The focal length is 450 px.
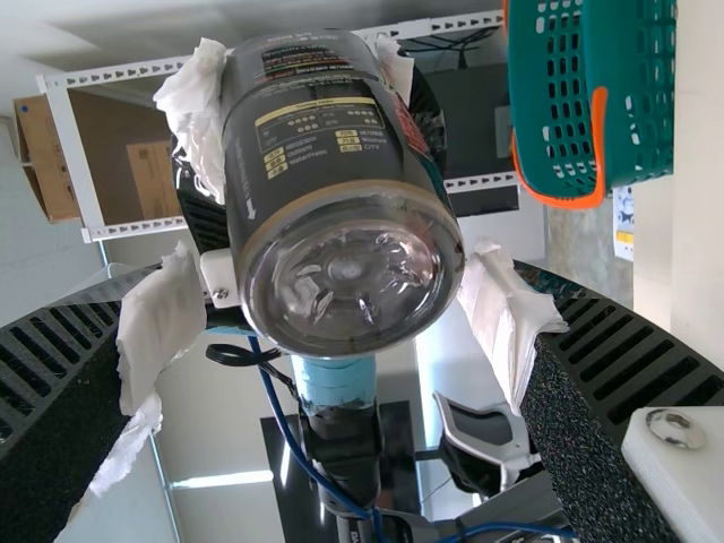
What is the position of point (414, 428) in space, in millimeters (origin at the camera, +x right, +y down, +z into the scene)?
(298, 909, 2565)

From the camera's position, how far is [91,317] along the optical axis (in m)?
0.09

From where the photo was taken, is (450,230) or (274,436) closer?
(450,230)

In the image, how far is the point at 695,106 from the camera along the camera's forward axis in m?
0.41

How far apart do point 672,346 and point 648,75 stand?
514mm

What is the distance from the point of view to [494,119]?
1049mm

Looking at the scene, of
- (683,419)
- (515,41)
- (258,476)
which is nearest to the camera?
(683,419)

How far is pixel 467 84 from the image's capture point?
1045 mm

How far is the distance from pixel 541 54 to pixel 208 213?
25.56 inches

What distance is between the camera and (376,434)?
34.3 centimetres

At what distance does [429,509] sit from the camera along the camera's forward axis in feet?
8.95

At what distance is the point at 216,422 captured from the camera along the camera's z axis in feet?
8.52

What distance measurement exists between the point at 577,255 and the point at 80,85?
2040 mm

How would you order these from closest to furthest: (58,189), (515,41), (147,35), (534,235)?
1. (515,41)
2. (147,35)
3. (58,189)
4. (534,235)

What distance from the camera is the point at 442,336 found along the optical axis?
8.065 ft

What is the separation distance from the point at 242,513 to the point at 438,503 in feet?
3.97

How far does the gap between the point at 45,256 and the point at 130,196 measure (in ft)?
3.52

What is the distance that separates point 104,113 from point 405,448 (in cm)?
223.7

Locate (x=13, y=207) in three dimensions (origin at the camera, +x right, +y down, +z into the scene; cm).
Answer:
(-141.6, -25.7, 177.5)

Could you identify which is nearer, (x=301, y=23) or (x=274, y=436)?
(x=301, y=23)

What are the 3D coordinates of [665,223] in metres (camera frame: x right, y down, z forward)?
(0.471, -0.074, 0.684)

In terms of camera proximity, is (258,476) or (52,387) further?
(258,476)

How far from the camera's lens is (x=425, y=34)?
3.148ft
